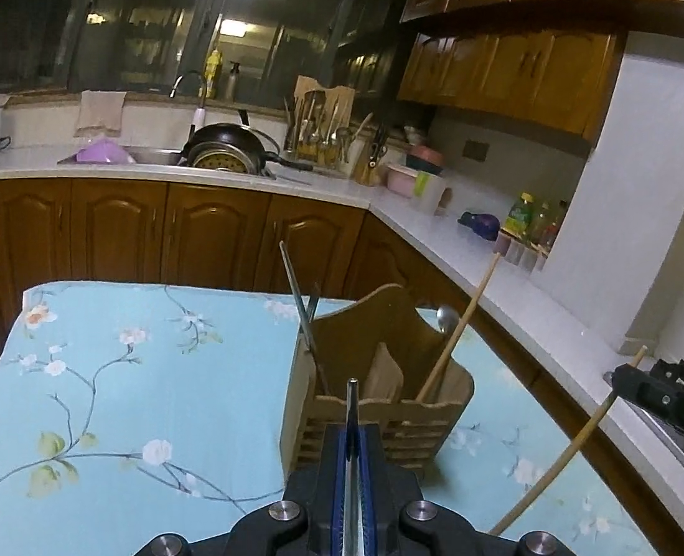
Quick one: the spoon at 445,317 or the black pan at 229,146, which is farther out from the camera?
(A) the spoon
(B) the black pan
Answer: (B) the black pan
How far from the worktop at 98,411 is the black pan at 229,146?
(A) 0.637 m
(B) 1.105 m
(C) 3.322 m
(D) 1.916 m
Answer: (B) 1.105 m
For this image, is the spot at 480,403 less than 0.8 m away from the camera?
(A) Yes
(B) No
Answer: (A) Yes
Verify: the worktop at 98,411 has smaller depth from the camera than the spot at 580,156.
(A) No
(B) Yes
Answer: (B) Yes
Which is further into the scene, the spot at 172,133 or the spot at 499,315?
(A) the spot at 499,315
(B) the spot at 172,133
Answer: (B) the spot at 172,133
I'd like the distance from the camera to the spot at 415,266.
(A) 1.073 m
(B) 0.536 m
Answer: (A) 1.073 m
